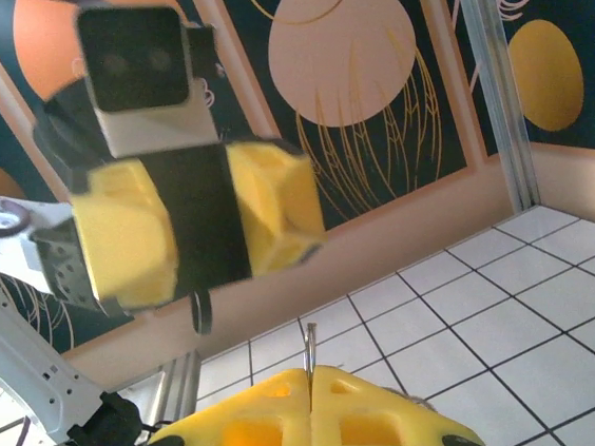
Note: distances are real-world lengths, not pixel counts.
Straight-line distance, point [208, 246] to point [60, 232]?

The real-world distance between point [208, 246] and point [60, 232] is approximately 17.0 cm.

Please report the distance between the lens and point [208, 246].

The camera sees point [208, 246] at a depth of 19.4 cm.

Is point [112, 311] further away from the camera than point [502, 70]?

No

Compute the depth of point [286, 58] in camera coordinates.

Point [286, 58] lies at roughly 70.9 cm from the camera.

